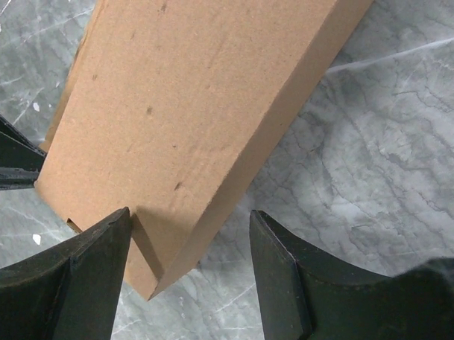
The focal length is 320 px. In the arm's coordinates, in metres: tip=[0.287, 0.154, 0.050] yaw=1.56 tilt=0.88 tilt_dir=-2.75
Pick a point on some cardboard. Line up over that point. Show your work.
Cardboard: pixel (196, 74)
Spot straight below the gripper: (190, 217)
Offset right in the image ≈ 0.009 m
Offset up in the image ≈ 0.061 m
Image right, in the arm's axes = (cos(yaw), sin(yaw)) = (cos(1.56), sin(1.56)) = (0.011, 1.000)
Image up, in the arm's axes = (-sin(yaw), cos(yaw)) = (-1.000, 0.011)
Move = offset right · image right + offset up · image up = 0.009 · (0.011, 1.000) + 0.061 · (-1.000, 0.011) = (-0.061, 0.010) m
Goal = tip + move = (0.287, 0.154) + (-0.061, 0.010) = (0.226, 0.164) m
Length of the move = √((-0.061)² + 0.010²) = 0.062 m
Lined up already (within 0.02 m)? 0.062 ≥ 0.02, so no
